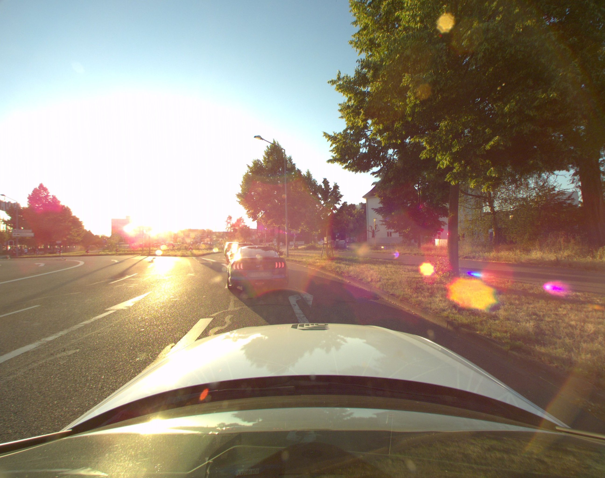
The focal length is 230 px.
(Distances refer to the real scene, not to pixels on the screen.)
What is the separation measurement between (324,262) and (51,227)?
63.6m

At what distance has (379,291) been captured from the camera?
6.44 m

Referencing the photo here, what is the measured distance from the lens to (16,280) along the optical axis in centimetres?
995

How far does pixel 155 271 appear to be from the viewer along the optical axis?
12684mm

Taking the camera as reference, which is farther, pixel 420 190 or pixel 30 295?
pixel 420 190

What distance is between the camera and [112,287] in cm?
818

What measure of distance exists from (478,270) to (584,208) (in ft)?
23.1

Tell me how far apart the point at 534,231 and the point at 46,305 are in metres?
28.5

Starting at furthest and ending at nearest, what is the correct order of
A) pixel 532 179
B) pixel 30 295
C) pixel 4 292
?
pixel 532 179, pixel 4 292, pixel 30 295

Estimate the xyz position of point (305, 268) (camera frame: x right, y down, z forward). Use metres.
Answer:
(-0.07, 1.75, 12.92)

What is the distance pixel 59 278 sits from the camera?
1061 centimetres

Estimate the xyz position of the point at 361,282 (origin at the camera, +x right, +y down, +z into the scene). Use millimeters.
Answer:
(1887, 1529, 7853)

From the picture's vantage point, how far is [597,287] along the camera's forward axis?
6.26 m

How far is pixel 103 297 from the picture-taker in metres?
6.50

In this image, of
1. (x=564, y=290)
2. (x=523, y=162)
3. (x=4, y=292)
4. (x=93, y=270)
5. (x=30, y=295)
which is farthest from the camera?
(x=93, y=270)

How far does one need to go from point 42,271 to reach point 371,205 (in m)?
54.0

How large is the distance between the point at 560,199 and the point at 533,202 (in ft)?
4.88

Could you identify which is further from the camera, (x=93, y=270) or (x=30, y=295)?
(x=93, y=270)

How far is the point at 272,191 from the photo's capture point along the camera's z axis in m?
22.9

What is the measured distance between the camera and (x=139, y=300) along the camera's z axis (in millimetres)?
6230

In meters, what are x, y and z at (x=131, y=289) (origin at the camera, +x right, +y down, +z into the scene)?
(-5.99, 1.74, 7.73)

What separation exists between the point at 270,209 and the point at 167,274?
1150cm

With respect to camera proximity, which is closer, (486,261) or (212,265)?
(486,261)
